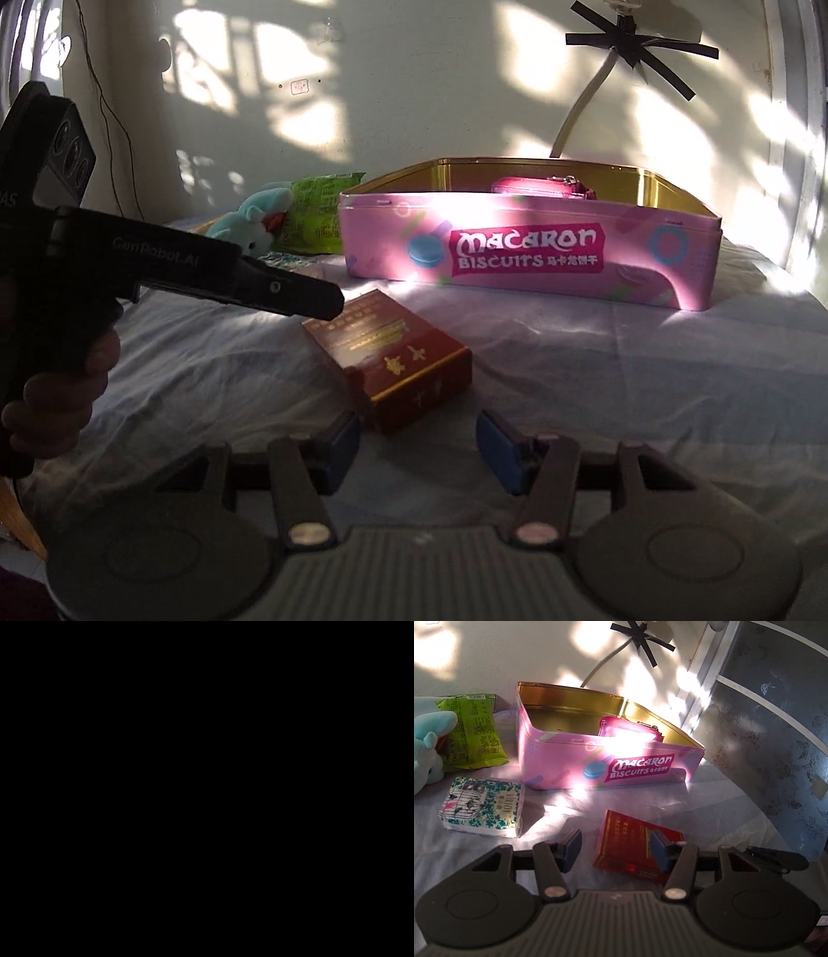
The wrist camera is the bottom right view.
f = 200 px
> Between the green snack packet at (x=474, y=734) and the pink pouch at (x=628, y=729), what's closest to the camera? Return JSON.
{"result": "green snack packet"}
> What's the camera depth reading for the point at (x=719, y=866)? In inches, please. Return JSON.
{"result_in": 3.0}
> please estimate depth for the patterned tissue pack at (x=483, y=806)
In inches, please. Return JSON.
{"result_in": 5.7}
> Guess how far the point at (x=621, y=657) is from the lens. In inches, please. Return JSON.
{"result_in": 18.0}
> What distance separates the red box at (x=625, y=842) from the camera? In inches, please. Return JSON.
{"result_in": 6.6}
